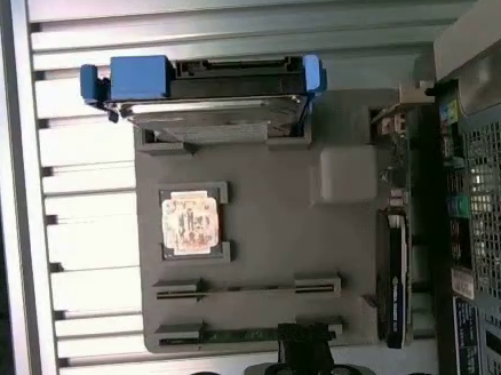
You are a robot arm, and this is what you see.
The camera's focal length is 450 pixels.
- What distance separates the processor chip from the camera?
[a] 35 centimetres
[b] 16 centimetres
[c] 3 centimetres
[d] 7 centimetres
- a
- width check, the processor chip vs 2 centimetres: is it wider
[a] No
[b] Yes
- b
